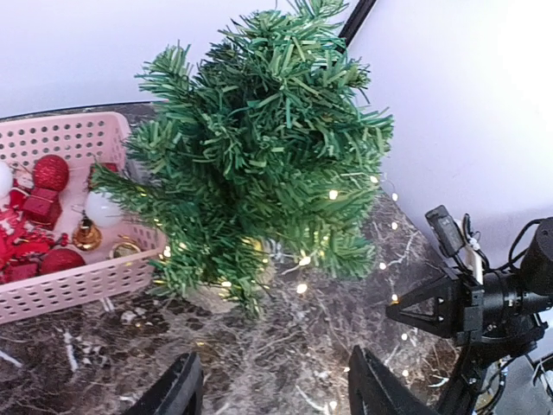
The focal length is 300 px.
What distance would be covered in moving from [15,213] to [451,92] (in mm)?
835

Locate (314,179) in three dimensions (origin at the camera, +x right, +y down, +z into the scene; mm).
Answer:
(27, -17, 173)

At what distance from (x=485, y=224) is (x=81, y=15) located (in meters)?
0.906

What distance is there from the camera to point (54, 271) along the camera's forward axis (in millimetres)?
209

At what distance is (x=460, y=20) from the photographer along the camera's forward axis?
49.3cm

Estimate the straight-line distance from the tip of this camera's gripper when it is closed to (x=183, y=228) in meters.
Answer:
0.118

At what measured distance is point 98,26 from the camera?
363 mm

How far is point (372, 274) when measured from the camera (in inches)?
18.01

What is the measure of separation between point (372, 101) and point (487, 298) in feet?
2.035

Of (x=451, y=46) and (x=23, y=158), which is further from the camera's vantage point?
(x=451, y=46)

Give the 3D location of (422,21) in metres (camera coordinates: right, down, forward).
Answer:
(0.379, -0.461, 0.561)

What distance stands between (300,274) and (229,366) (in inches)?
6.48

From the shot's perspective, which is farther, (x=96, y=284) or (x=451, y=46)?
(x=451, y=46)

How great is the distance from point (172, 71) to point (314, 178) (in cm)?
11.1

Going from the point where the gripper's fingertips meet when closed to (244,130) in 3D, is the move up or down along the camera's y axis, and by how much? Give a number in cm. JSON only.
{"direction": "up", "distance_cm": 9.7}

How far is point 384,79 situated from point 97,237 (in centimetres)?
73.0

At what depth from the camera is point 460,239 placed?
26.4cm

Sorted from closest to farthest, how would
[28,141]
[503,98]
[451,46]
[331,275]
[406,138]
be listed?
1. [28,141]
2. [331,275]
3. [503,98]
4. [451,46]
5. [406,138]

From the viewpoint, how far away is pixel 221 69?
0.162 meters

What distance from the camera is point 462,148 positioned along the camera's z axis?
0.582 metres

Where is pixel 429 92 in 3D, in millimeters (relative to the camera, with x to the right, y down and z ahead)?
(389, -281, 607)

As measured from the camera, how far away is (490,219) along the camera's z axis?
55.9 centimetres

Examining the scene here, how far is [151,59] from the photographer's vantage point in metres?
0.476

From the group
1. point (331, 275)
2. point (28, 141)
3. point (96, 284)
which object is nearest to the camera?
point (96, 284)

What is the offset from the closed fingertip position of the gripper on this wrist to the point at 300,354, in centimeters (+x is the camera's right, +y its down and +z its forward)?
(3.4, 11.4, 22.0)

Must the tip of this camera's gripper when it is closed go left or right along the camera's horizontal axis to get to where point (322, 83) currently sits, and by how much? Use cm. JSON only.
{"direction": "right", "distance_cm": 2.7}

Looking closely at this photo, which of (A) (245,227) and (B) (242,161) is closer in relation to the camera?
(B) (242,161)
